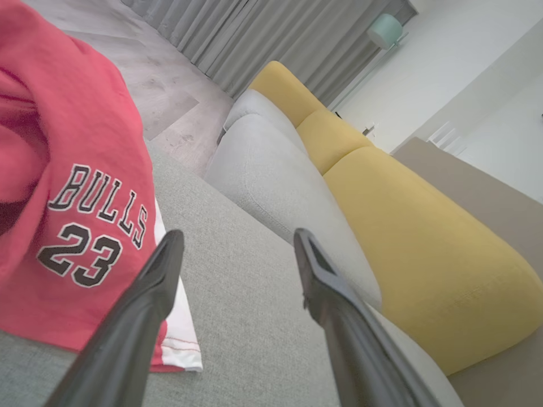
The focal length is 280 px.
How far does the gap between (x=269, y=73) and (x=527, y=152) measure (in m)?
1.974

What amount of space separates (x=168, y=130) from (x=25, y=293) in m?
1.386

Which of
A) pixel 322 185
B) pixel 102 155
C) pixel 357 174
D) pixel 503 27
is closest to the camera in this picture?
pixel 102 155

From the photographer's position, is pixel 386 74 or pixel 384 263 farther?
pixel 386 74

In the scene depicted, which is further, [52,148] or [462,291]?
[462,291]

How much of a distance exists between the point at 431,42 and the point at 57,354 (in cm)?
317.9

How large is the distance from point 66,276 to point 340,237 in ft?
2.464

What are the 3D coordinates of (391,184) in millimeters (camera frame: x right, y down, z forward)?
(497, -77, 1229)

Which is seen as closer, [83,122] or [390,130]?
[83,122]

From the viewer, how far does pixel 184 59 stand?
3028 millimetres

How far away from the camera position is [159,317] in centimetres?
7.4

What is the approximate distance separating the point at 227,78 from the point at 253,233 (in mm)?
3402

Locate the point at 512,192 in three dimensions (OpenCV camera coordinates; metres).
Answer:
(0.937, -0.042, 1.165)

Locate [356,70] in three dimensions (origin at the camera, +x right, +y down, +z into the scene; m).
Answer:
(1.002, -1.574, 3.479)

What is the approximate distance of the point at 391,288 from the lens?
2.879 feet

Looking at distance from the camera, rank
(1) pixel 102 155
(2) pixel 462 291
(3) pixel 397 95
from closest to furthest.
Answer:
(1) pixel 102 155 < (2) pixel 462 291 < (3) pixel 397 95

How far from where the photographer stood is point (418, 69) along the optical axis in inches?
94.09

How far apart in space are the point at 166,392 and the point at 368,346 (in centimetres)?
14.7

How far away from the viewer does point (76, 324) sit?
0.137 meters

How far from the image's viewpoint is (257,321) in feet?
0.832

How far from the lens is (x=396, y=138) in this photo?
200.2 centimetres

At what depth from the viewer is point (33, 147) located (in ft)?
0.364

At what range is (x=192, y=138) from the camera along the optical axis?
1.537 meters
